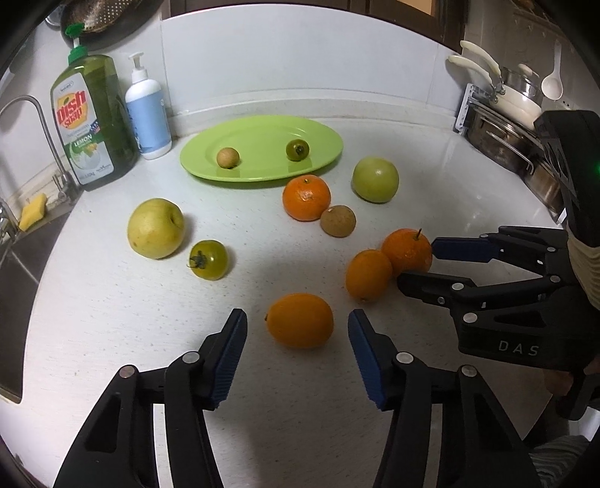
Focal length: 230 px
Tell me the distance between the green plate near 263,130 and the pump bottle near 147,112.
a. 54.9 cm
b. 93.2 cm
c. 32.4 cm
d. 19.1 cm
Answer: d
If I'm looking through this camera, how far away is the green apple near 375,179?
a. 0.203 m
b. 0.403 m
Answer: a
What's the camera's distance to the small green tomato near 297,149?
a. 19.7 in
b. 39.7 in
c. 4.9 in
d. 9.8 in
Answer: d
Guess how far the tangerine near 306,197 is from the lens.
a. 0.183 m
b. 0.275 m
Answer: a
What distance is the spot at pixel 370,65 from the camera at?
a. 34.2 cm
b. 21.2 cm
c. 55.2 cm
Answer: a
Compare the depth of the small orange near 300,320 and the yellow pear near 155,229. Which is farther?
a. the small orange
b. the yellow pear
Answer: b
